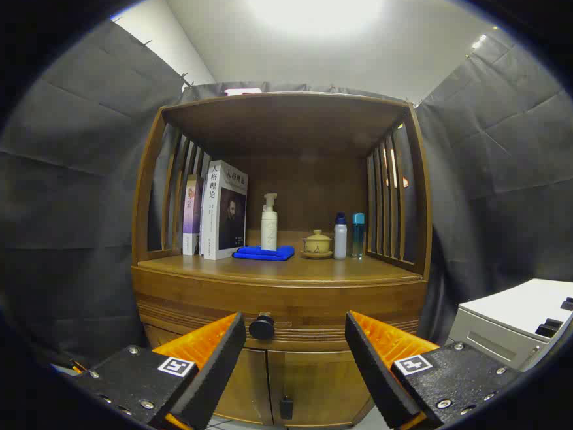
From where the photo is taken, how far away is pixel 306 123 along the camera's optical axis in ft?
1.53

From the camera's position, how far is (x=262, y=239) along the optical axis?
577mm

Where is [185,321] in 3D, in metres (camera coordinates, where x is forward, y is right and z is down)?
(0.294, -0.176, 0.207)

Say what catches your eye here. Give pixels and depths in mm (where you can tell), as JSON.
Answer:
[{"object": "blue cloth", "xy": [264, 253], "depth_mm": 514}, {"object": "countertop", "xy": [287, 270]}, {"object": "pump bottle", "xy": [268, 223], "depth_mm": 574}, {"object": "cabinet", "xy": [287, 386]}, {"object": "small lidded cup", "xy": [317, 242], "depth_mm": 537}, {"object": "drawer", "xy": [281, 308], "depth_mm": 291}]

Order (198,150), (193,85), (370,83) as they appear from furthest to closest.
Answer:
1. (370,83)
2. (193,85)
3. (198,150)

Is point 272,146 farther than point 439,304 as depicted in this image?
No

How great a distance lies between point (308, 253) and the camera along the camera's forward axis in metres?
0.54

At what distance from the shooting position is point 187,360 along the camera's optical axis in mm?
71

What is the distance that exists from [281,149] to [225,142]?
0.581 feet

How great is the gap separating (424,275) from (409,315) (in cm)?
8.2

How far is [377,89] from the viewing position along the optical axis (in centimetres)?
159.4

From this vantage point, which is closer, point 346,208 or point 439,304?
point 346,208

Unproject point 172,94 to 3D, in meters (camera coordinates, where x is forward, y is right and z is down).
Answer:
(1.110, -0.810, -0.987)

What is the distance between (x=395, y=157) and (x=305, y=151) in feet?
1.02

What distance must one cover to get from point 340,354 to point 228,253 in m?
0.37

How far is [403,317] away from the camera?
0.28 m

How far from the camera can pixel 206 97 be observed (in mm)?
1252

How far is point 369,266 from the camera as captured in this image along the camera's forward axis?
41.5cm
